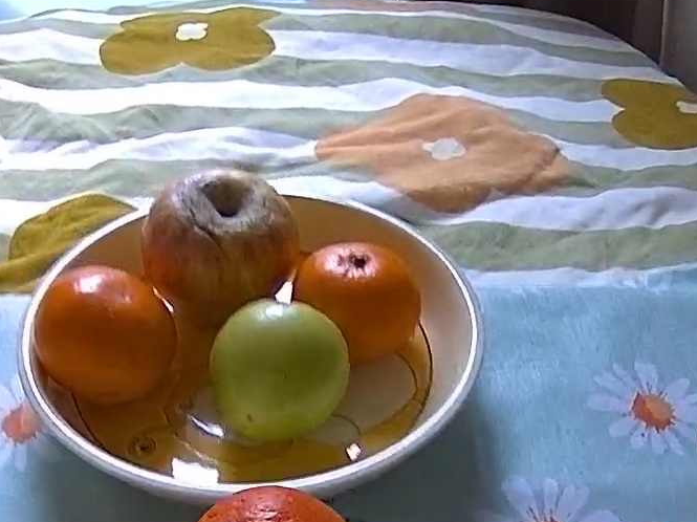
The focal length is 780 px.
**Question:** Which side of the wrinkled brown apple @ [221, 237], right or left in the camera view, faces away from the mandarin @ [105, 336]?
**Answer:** right

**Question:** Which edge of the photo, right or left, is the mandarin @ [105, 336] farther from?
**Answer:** right

